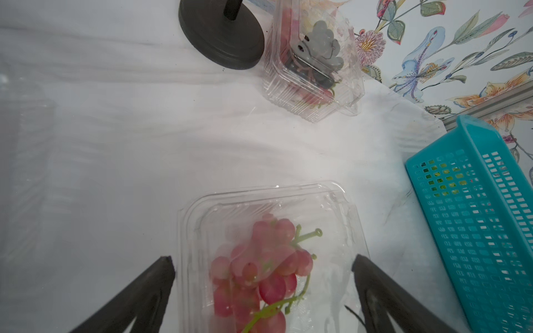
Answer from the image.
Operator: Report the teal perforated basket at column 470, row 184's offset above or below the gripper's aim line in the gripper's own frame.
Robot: down: 6.5 centimeters
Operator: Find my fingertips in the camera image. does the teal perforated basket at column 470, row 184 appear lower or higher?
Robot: higher
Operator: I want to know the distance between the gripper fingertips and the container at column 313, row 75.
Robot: roughly 18.5 centimeters
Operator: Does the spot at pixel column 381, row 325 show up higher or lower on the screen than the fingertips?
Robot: lower
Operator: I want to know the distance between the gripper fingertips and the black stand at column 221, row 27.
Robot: roughly 24.5 centimeters
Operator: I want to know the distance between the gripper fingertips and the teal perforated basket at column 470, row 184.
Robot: roughly 35.7 centimeters
